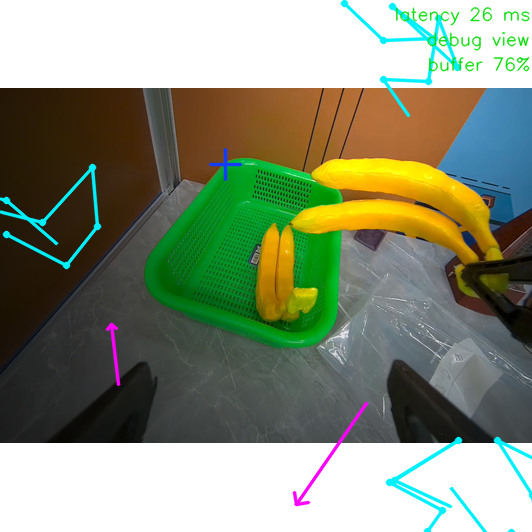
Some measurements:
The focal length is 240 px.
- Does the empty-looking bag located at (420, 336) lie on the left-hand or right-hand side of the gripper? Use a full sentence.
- Relative to the gripper, the empty-looking bag located at (420, 336) is on the right.
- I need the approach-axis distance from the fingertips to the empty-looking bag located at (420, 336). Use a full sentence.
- The fingertips would draw level with the empty-looking bag located at (420, 336) after a forward move of 24.0 centimetres.
